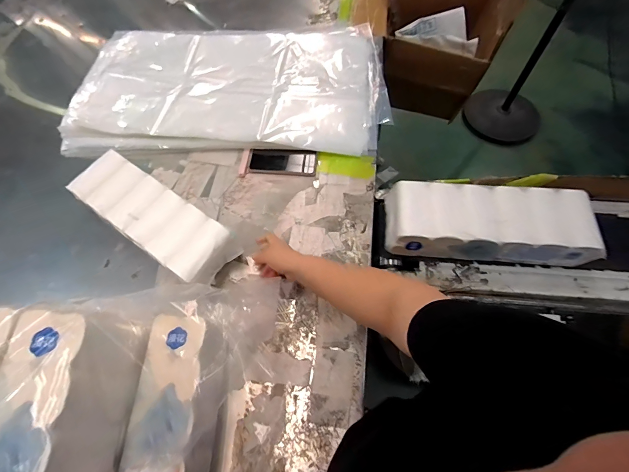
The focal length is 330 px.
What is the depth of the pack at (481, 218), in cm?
69.4
